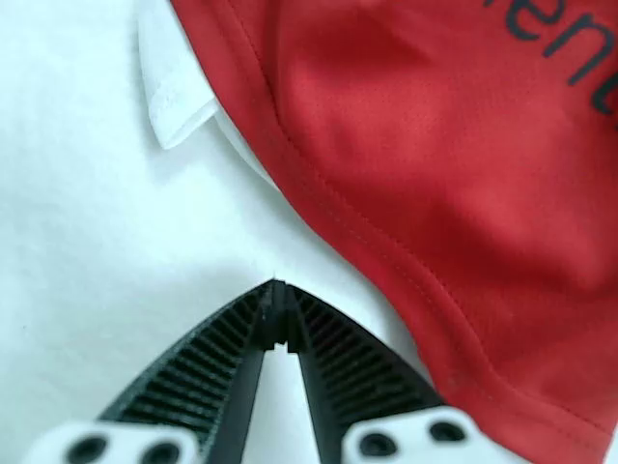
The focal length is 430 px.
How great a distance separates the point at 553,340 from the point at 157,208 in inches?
5.18

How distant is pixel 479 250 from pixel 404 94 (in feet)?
0.188

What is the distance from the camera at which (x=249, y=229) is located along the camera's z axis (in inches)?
5.68

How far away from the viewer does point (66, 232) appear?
147mm

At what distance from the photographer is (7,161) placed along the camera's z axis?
0.153m

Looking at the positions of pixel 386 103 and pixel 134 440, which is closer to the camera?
pixel 134 440

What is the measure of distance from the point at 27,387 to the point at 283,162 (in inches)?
4.31

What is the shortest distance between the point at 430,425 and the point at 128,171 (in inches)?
4.86

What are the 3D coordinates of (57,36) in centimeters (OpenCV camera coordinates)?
(-9.2, -7.2, 16.0)

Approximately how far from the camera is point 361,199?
0.142 meters

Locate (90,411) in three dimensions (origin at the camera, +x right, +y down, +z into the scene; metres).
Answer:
(-0.069, 0.056, 0.138)

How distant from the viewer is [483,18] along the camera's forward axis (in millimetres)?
150

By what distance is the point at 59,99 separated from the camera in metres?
0.155

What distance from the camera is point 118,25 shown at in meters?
0.159

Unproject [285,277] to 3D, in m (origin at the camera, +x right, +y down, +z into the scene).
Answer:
(-0.008, 0.015, 0.141)

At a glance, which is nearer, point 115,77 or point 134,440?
point 134,440

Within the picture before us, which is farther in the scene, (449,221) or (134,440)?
(449,221)

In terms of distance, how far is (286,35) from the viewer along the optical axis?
0.148 meters

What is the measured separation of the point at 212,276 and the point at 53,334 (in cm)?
5.5

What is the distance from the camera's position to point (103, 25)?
0.523 feet

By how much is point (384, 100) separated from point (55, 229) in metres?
0.119
